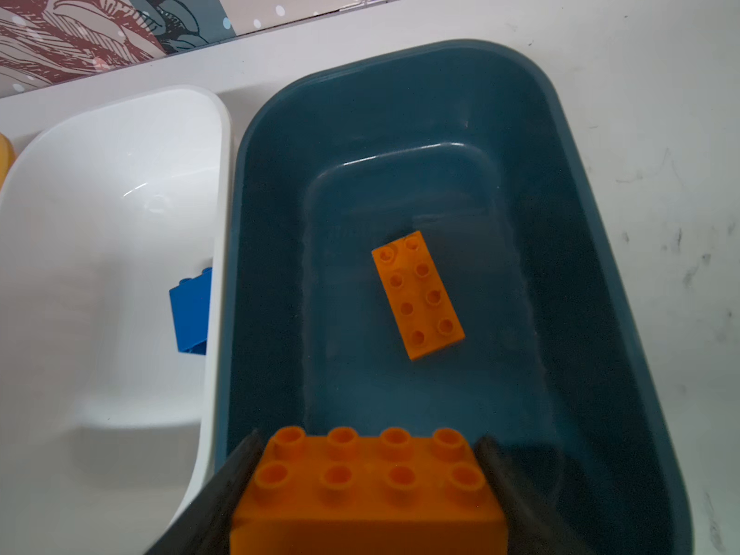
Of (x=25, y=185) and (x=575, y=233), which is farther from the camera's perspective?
(x=25, y=185)

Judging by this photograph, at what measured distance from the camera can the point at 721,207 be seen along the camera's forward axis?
178 millimetres

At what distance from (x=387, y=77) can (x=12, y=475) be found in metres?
0.302

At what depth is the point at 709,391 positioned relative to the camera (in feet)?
0.512

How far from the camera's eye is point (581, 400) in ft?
0.462

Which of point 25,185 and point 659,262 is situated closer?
point 659,262

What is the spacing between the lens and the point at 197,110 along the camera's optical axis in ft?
0.669

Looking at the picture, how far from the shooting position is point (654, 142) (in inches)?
7.70

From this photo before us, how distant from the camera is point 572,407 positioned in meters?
0.149

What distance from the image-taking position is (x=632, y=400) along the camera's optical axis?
11.0 centimetres

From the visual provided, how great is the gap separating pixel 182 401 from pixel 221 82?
26.0 centimetres

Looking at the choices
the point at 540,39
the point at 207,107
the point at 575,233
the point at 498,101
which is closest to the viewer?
the point at 575,233

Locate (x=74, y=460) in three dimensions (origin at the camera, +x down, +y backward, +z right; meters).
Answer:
(0.112, -0.204, -0.193)

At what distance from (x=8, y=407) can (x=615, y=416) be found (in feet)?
1.037

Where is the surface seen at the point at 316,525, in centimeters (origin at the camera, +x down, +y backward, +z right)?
(4.7, -6.3, -1.1)

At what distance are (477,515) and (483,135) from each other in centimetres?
19.3

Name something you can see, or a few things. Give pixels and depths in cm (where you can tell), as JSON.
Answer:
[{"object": "orange brick", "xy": [369, 484]}, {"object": "table", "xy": [695, 193], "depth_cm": 18.3}, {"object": "dark teal tub", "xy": [406, 121], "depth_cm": 20.1}]

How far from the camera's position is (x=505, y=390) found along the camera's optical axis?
0.557 ft
